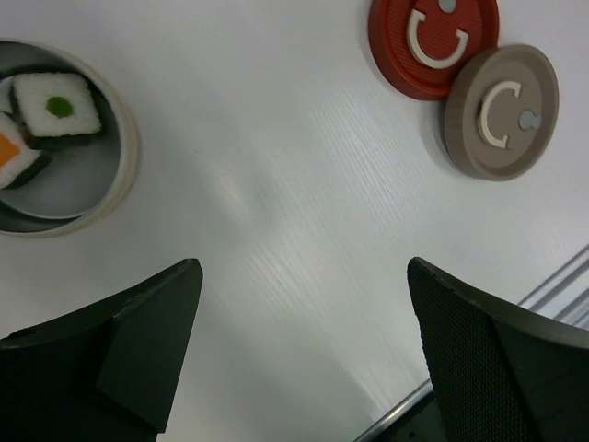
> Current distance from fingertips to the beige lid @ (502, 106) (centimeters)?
26.0
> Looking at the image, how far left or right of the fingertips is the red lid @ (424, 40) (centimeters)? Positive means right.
+10.0
